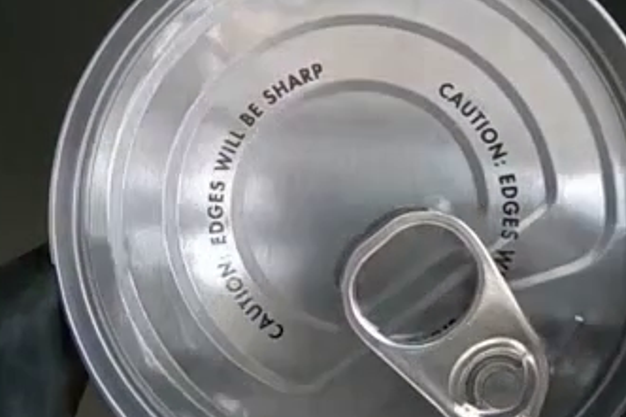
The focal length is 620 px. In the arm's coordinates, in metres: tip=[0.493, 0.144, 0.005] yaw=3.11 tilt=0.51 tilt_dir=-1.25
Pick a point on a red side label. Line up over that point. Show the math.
Red side label: pixel (268, 133)
Spot straight below the gripper: (365, 256)
Offset right in the image ≈ -0.011 m
Offset up in the image ≈ 0.019 m
Image right, in the arm's axes = (cos(yaw), sin(yaw)) = (cos(3.11), sin(3.11)) = (-1.000, 0.032)
Image up, in the arm's axes = (-sin(yaw), cos(yaw)) = (-0.032, -1.000)
Move = offset right × image right + offset up × image up = -0.011 × (-1.000, 0.032) + 0.019 × (-0.032, -1.000) = (0.010, -0.019) m
Target = tip + move = (0.493, 0.144) + (0.010, -0.019) = (0.503, 0.125) m
Distance to move = √(0.010² + (-0.019)²) = 0.021 m
Lined up before the move (within 0.02 m)? 0.021 ≥ 0.02, so no
